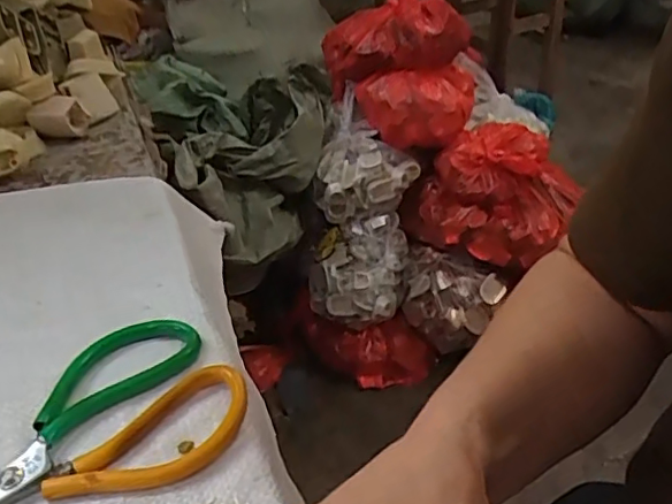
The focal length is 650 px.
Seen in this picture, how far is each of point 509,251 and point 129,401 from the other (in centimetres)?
93.9

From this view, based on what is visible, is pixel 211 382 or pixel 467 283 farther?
pixel 467 283

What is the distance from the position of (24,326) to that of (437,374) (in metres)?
1.011

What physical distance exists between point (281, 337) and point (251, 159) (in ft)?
1.154

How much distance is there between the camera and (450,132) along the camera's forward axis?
4.016ft

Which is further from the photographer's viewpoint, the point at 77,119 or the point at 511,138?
the point at 511,138

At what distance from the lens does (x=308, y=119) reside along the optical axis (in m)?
1.210

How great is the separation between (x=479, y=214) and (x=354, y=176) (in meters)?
0.237

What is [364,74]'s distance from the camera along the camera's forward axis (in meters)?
1.275

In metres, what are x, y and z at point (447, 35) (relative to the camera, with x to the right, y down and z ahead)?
(0.210, -0.409, 1.239)

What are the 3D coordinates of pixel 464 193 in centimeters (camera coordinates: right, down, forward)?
(22.9, -10.4, 117.0)

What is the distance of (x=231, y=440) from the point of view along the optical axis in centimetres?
33.7

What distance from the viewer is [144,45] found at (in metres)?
2.292

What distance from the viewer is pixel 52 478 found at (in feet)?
1.046

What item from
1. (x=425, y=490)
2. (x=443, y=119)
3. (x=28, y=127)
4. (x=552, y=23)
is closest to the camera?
(x=425, y=490)

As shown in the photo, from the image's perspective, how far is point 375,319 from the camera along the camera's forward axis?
1.252 metres

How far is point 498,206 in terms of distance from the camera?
119.3 cm

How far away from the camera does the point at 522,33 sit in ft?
7.459

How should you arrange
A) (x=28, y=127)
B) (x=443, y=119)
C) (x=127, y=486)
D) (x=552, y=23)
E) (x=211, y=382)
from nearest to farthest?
1. (x=127, y=486)
2. (x=211, y=382)
3. (x=28, y=127)
4. (x=443, y=119)
5. (x=552, y=23)

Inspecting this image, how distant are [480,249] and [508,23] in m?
1.303

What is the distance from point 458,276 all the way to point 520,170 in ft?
0.733

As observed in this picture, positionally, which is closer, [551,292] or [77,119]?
[551,292]

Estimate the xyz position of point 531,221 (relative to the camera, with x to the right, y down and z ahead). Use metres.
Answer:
(0.357, -0.056, 1.202)
